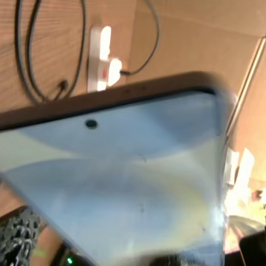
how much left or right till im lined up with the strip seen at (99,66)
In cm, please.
Left by 11.0cm
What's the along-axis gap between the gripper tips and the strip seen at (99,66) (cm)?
41.9cm
